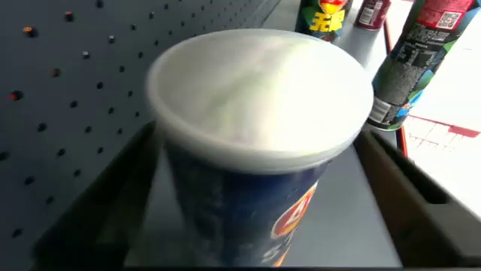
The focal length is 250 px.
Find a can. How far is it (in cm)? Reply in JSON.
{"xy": [440, 18], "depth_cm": 25.6}
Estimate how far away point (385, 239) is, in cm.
25.5
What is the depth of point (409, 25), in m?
0.27
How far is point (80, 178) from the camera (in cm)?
19.8
